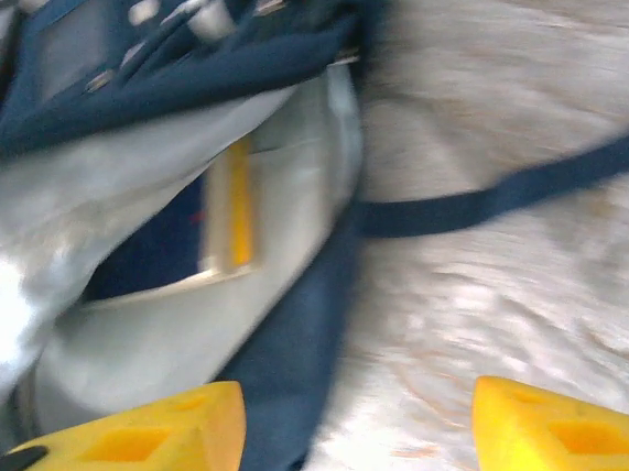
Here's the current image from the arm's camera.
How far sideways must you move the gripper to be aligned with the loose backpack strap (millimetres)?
94 millimeters right.
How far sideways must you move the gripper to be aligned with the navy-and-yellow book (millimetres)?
114 millimeters left.
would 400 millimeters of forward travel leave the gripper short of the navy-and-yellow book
No.
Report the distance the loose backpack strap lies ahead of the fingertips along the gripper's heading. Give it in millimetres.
170 millimeters.
